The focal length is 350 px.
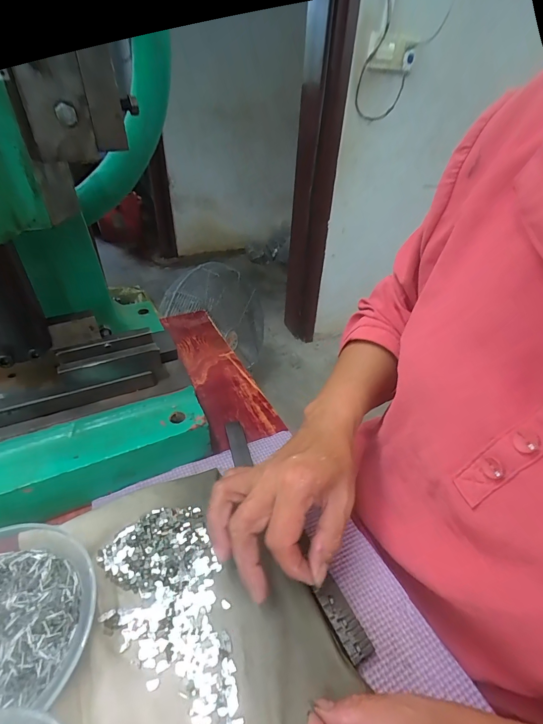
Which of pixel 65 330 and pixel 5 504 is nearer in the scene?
pixel 5 504

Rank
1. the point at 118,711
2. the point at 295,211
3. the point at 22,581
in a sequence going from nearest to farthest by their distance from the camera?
the point at 118,711
the point at 22,581
the point at 295,211

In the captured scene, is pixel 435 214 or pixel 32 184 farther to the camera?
pixel 435 214

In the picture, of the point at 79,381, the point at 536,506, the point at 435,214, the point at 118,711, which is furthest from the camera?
the point at 79,381

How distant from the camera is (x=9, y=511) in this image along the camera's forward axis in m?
0.288

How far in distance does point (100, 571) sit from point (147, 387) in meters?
0.160

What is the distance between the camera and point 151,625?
0.798ft

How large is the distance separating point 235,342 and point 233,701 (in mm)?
1084

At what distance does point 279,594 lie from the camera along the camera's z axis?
0.259m

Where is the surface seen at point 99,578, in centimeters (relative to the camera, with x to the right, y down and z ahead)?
(-13.1, 16.5, 26.5)

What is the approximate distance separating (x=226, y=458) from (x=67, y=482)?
0.468 feet

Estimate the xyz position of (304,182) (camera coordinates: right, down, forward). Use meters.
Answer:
(0.119, -0.647, 1.255)

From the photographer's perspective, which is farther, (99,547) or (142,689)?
(99,547)

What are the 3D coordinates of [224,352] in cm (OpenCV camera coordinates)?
(-7.0, -1.4, 51.8)

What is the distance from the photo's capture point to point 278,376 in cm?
160.7

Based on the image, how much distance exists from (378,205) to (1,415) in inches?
61.17

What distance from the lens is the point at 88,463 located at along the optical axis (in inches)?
11.70

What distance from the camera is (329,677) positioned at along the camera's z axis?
226 millimetres

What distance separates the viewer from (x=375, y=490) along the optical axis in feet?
1.128

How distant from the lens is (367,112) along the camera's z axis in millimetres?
1108

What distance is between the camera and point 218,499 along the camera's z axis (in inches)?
9.79

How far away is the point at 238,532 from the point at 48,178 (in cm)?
29.4

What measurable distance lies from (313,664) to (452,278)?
0.276m
